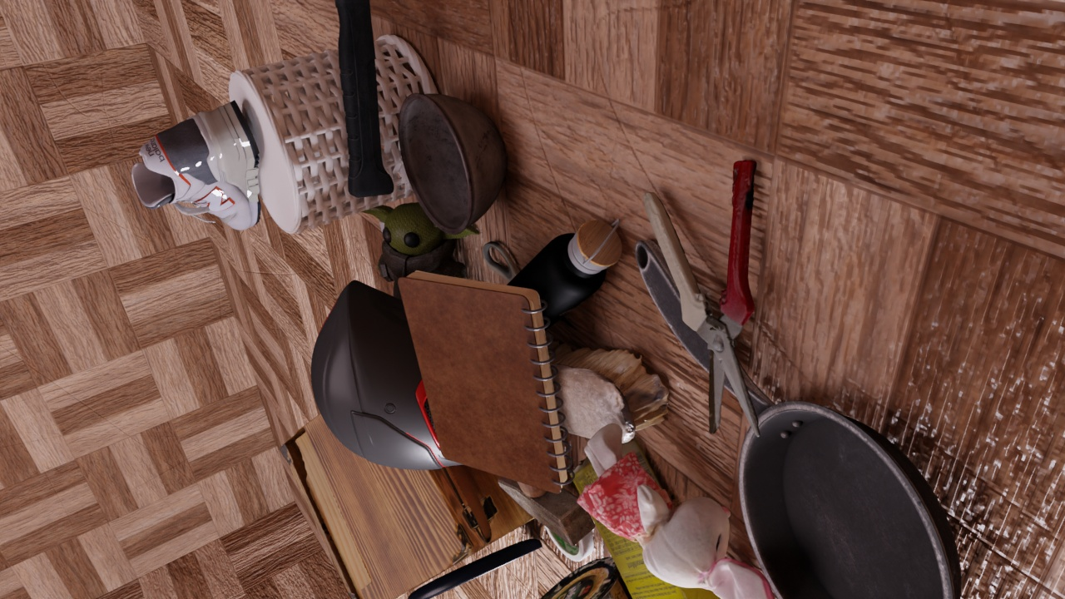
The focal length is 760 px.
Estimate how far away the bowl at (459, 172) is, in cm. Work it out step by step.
Edge pixels: (450, 96), (450, 234)
Physical size: about 14.2 cm
Size in pixels = 234 - 96 = 138 px
Depth = focal length * physical size / size in pixels = 760 * 14.2 / 138 = 78.2 cm
